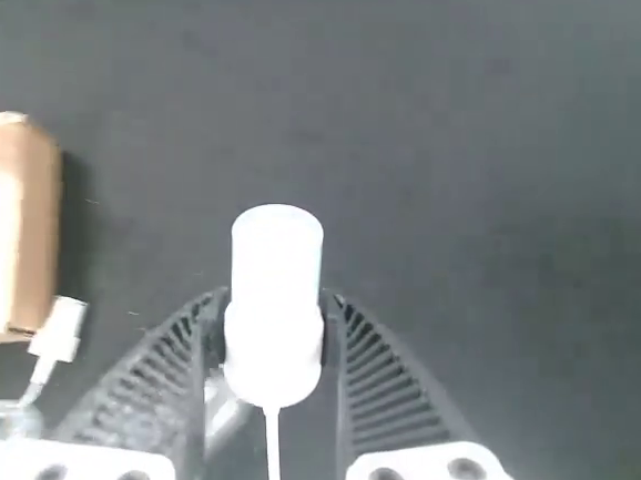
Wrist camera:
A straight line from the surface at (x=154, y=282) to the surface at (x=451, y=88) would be 25.8 centimetres long.
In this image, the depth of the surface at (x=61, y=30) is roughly 40.4 centimetres.
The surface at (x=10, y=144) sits 33.7 centimetres from the camera.
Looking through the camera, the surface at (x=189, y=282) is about 35.1 centimetres away.
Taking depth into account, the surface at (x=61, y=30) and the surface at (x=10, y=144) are 12.5 centimetres apart.
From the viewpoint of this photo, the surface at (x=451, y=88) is 37.0 centimetres away.
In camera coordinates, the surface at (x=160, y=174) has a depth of 37.1 centimetres.
